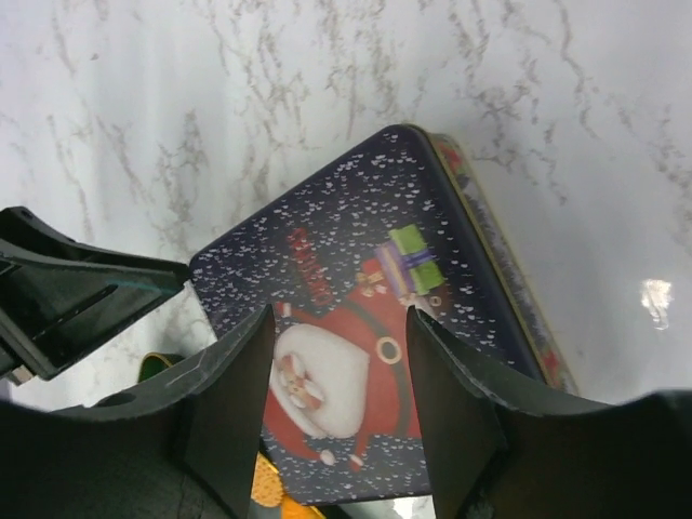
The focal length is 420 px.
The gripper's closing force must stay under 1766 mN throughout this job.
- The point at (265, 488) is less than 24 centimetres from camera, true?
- no
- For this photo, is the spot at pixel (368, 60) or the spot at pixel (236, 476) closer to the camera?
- the spot at pixel (236, 476)
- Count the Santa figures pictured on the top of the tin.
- One
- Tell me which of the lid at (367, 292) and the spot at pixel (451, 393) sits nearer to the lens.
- the spot at pixel (451, 393)
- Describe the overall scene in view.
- A dark blue tin decorated with a Santa Claus picture lies on a white marble-patterned surface with grey veins. Black gripper fingers reach in from the bottom edge, and another black, pointed object comes in from the left. Small orange and green items are partly visible near the tin's lower left side.
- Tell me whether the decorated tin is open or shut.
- Shut
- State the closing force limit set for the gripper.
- 1766 mN
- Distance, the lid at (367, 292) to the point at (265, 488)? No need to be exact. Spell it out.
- twenty-three centimetres
